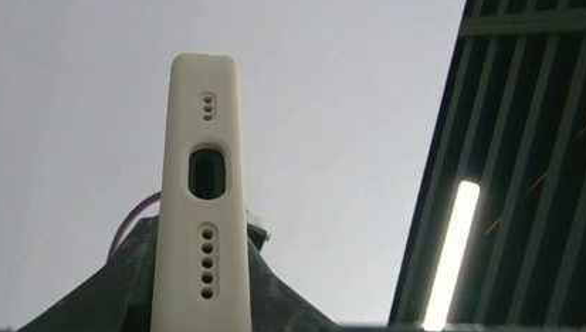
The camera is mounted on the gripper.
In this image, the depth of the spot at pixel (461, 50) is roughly 282 cm.
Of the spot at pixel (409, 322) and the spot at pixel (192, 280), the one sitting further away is the spot at pixel (409, 322).
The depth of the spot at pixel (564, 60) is 237 cm.
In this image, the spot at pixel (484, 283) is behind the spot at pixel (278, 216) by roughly 160 cm.
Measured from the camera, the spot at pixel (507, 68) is 262 cm away.
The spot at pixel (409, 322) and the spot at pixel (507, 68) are 118 cm apart.
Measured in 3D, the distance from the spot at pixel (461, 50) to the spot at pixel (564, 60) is 52 cm.
